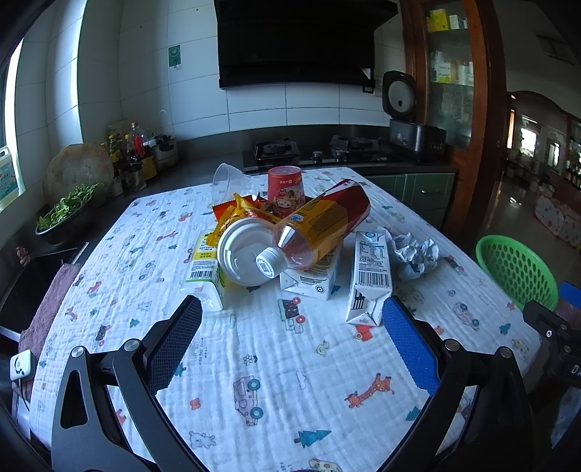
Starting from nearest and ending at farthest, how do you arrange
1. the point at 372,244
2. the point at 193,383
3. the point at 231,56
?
the point at 193,383, the point at 372,244, the point at 231,56

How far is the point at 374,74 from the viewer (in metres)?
1.077

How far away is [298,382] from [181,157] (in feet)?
4.145

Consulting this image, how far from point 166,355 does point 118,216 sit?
717 millimetres

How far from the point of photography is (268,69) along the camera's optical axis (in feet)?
3.071

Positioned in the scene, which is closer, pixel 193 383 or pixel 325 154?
pixel 193 383

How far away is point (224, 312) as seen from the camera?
264 mm

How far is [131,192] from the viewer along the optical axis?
760mm

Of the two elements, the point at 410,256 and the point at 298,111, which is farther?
the point at 298,111

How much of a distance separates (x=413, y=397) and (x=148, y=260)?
0.456 m

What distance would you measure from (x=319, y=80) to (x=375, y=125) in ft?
1.613

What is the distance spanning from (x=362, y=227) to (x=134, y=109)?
4.371 feet

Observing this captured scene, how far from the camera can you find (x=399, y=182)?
91.5 centimetres

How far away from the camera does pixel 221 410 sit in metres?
0.156

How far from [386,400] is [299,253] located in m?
0.182

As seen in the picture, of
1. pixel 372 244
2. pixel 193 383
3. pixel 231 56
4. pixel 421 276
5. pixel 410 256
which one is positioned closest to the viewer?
pixel 193 383

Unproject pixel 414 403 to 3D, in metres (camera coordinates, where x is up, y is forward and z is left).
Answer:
(-0.164, 0.146, -0.119)

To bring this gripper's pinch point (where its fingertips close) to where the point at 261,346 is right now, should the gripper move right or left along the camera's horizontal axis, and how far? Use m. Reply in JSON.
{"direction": "left", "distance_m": 0.034}

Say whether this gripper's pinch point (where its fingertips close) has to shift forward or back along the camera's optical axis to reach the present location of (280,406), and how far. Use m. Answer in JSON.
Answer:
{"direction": "forward", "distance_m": 0.033}

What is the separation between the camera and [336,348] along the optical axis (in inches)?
8.51

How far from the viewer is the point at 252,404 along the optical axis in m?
0.164

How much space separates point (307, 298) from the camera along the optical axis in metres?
0.282

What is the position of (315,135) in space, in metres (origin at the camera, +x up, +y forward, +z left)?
(0.585, 1.232, -0.135)

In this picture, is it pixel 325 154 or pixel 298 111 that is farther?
pixel 298 111

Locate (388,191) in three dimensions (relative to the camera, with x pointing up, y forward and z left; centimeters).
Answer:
(19.1, 92.9, -43.2)

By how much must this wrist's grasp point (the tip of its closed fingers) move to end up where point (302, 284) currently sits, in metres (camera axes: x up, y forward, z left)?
(-0.028, 0.144, -0.013)

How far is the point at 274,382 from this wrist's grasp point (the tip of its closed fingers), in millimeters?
125
